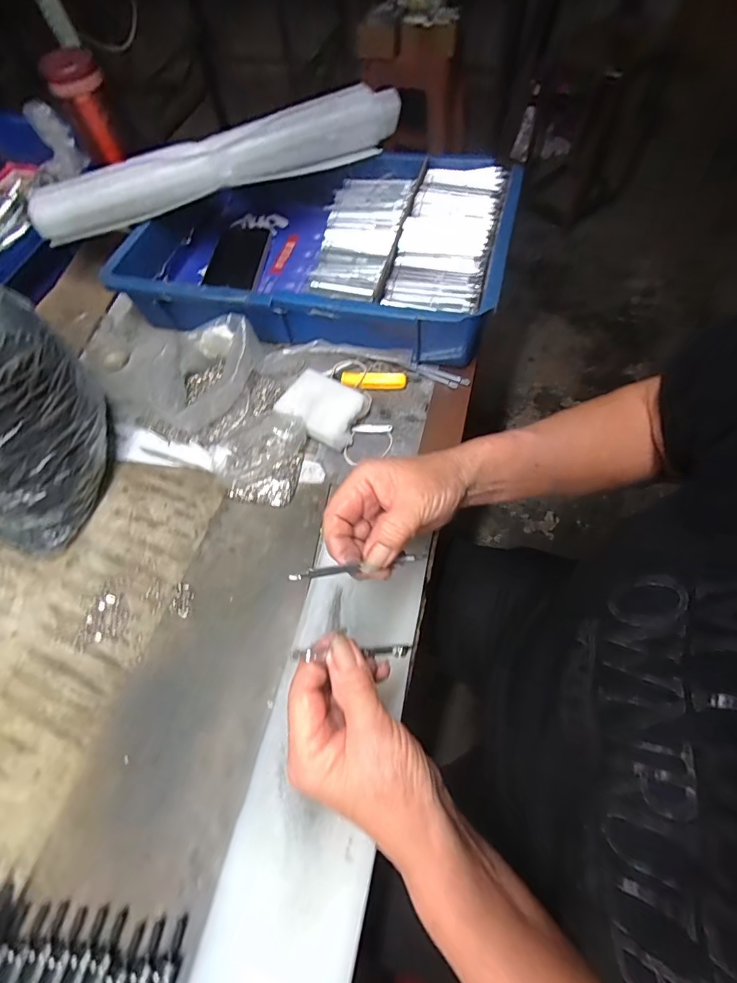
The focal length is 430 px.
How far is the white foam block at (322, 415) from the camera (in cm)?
44.4
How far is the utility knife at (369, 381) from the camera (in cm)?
46.9
